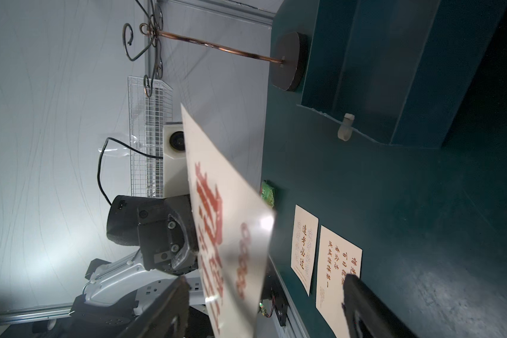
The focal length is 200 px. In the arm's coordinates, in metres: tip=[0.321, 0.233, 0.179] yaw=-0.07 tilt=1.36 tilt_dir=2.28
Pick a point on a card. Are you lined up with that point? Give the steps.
Card: pixel (338, 252)
Where the gripper would land, going straight down: (491, 275)
Gap right in the picture ≈ -0.168 m
Gap up in the picture ≈ 0.006 m
Picture right, in the arm's axes = (cos(yaw), sin(yaw)) = (cos(-0.07), sin(-0.07)) = (0.998, -0.070)
Picture up, in the arm's axes = (-sin(yaw), cos(yaw)) = (0.070, 0.998)
Move = gap right × picture right + gap up × picture up = -0.168 × (0.998, -0.070) + 0.006 × (0.070, 0.998) = (-0.167, 0.018) m
Goal = tip + move = (0.321, 0.233) + (-0.167, 0.018) = (0.154, 0.251) m
Length of the move = √((-0.167)² + 0.018²) = 0.168 m
Lined up (within 0.02 m)? 0.168 ≥ 0.02, so no
